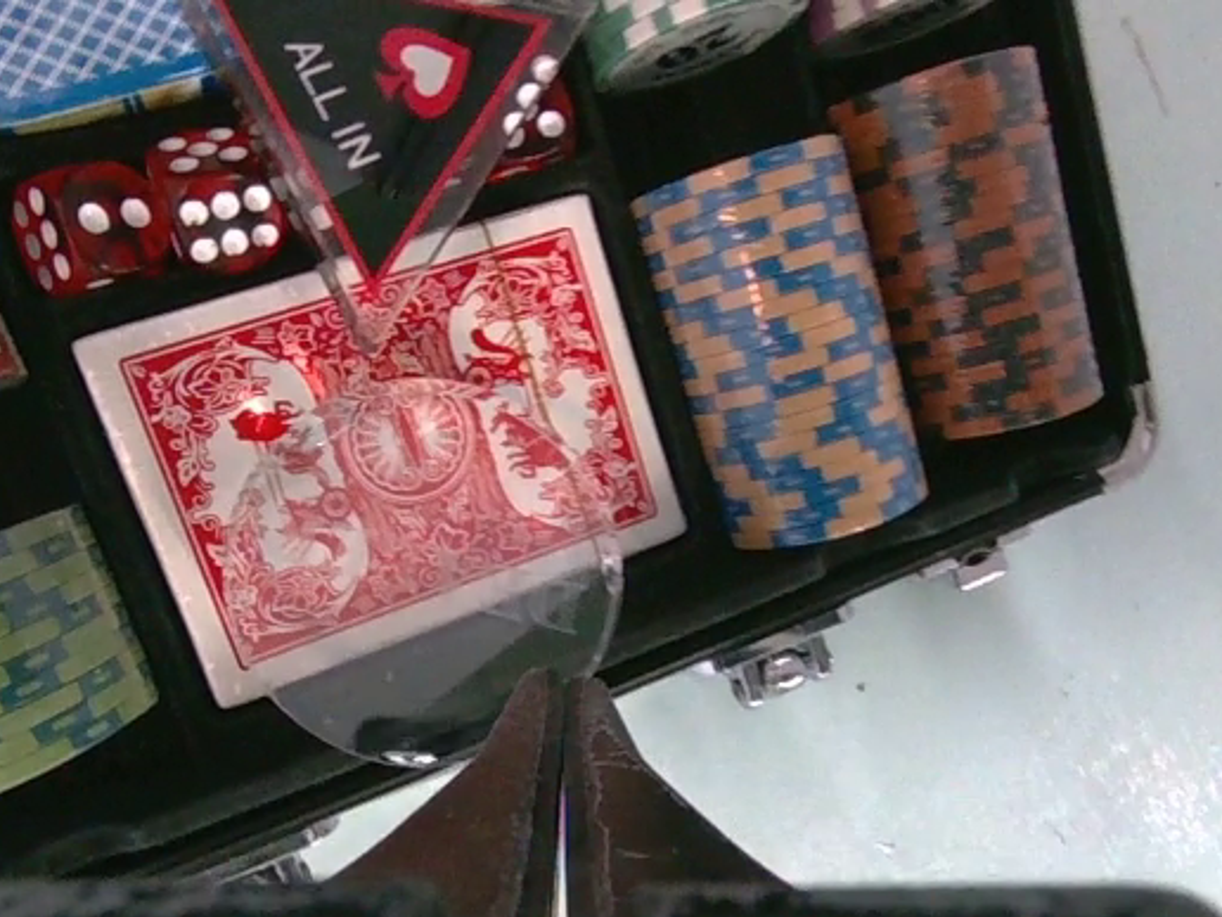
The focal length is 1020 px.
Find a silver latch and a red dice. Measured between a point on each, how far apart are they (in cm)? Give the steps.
Silver latch: at (768, 669), depth ~ 19.4 cm
Red dice: at (93, 231), depth ~ 15.6 cm
Offset in the image plane ~ 13.2 cm
Depth offset = 19.4 - 15.6 = 3.8 cm
Total distance = sqrt(offset in the image plane**2 + depth offset**2) = sqrt(13.2**2 + 3.8**2) = 13.7 cm
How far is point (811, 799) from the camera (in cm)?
24.5
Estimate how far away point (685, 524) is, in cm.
19.4
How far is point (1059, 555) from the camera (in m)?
0.26
